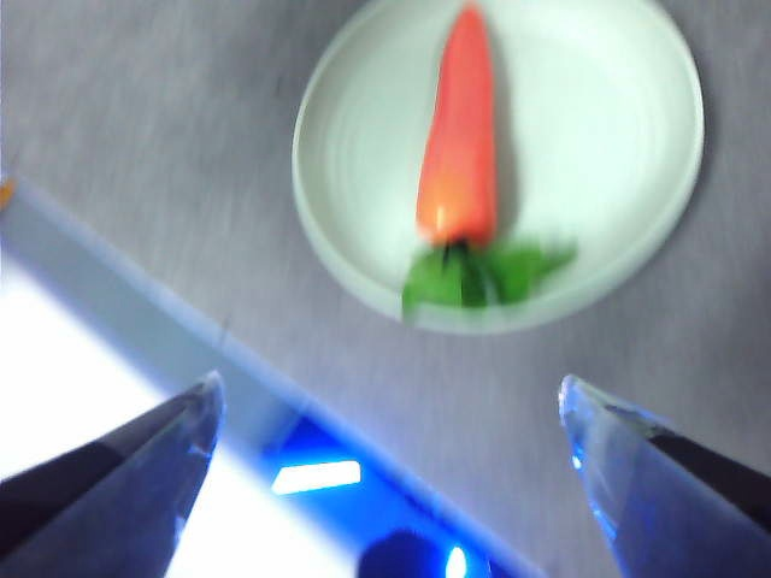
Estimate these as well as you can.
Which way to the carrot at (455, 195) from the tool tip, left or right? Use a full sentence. Aligning the TCP with the carrot at (455, 195) requires a shift to the right.
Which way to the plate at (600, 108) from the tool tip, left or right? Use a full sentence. Aligning the TCP with the plate at (600, 108) requires a shift to the right.
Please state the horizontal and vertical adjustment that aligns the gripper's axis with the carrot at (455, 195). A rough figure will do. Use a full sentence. Aligning the claw with the carrot at (455, 195) in the end effector's frame takes 3 centimeters to the right and 2 centimeters up.
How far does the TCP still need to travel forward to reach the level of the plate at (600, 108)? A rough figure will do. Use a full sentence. In the pointing direction, the distance still to close between the jaws and the plate at (600, 108) is 17 centimeters.
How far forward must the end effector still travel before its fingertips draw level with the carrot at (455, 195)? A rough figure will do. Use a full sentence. In the gripper's forward direction, the gap from the tips to the carrot at (455, 195) measures 13 centimeters.
